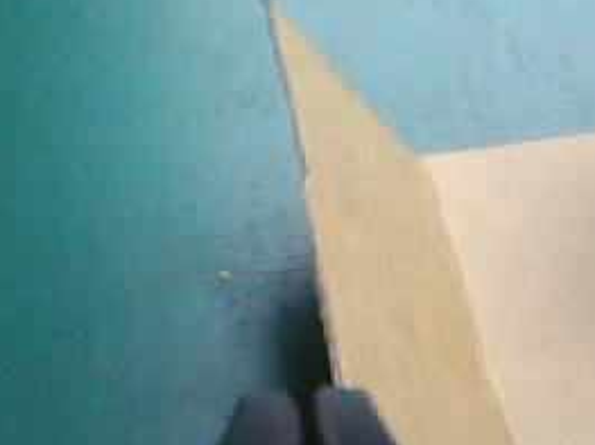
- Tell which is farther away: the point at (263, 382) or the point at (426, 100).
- The point at (426, 100).
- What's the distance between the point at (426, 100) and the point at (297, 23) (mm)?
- 59 mm.
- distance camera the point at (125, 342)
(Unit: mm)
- 338 mm.
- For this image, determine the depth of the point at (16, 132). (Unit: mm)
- 383 mm.
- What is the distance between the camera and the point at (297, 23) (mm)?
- 413 mm.
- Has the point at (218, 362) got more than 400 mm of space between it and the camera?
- No.
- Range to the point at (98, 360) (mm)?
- 334 mm.
